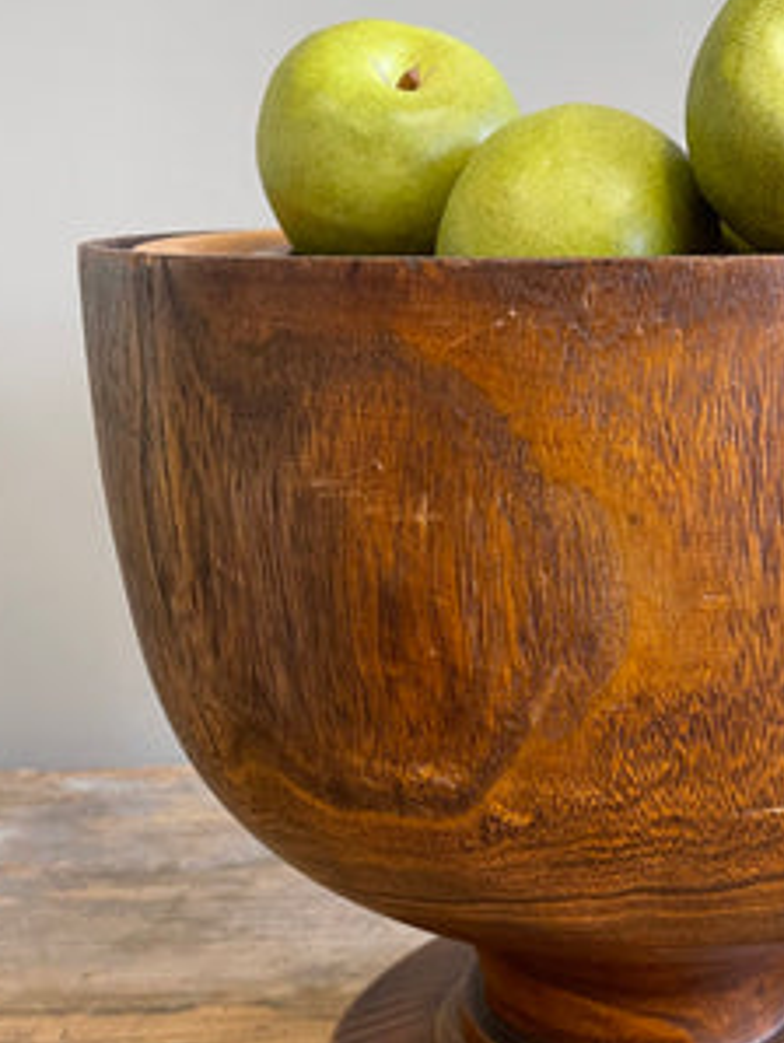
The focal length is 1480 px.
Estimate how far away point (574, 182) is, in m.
0.477
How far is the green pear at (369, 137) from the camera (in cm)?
54.0
